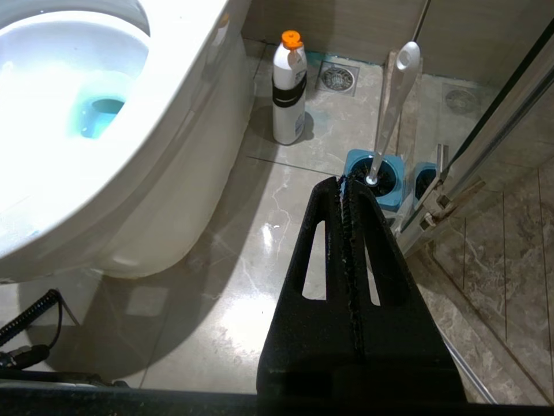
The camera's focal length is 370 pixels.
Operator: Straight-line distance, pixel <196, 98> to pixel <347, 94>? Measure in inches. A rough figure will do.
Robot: 21 inches
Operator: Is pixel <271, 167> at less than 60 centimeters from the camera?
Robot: no
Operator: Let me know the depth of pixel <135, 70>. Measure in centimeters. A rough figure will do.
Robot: 57 centimeters
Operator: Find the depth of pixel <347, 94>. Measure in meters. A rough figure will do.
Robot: 0.90 meters
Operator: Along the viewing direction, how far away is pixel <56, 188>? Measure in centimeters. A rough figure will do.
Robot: 35 centimeters
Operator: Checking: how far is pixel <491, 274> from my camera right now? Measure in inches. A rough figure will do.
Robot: 26 inches
